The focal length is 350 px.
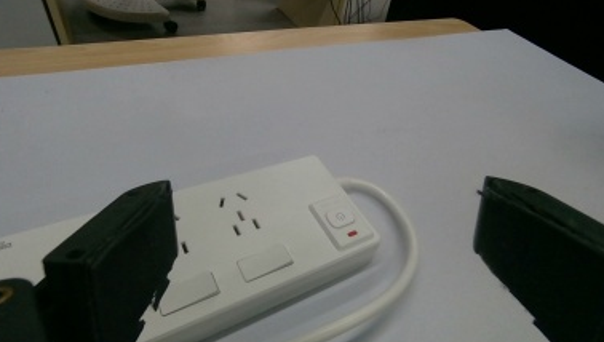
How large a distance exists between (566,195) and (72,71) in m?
0.488

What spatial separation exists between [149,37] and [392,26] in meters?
1.470

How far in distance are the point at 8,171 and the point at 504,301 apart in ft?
1.165

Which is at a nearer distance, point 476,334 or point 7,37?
point 476,334

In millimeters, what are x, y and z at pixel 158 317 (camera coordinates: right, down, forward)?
(-69, 71, 163)

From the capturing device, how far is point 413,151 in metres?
0.337

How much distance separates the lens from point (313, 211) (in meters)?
0.227

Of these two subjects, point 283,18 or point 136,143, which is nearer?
point 136,143

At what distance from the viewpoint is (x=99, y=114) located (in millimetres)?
296

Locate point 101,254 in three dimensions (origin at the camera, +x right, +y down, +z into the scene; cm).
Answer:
(-3.5, 1.5, 5.9)

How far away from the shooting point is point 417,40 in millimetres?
538

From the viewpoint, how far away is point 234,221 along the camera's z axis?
21.1 centimetres

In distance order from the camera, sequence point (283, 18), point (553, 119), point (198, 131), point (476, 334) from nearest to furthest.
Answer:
point (476, 334), point (198, 131), point (553, 119), point (283, 18)

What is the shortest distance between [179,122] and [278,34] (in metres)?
0.264

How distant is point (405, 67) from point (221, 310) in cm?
39.8

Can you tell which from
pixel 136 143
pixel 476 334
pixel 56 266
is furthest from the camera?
pixel 136 143

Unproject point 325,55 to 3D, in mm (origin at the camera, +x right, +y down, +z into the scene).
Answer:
(30, -150, 451)

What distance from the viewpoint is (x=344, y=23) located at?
1720 mm

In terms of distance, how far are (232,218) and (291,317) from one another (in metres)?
0.068

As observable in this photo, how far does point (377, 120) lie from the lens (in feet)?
1.191

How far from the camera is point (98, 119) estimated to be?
0.956 feet

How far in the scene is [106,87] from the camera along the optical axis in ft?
1.067

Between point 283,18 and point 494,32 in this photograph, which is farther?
point 283,18
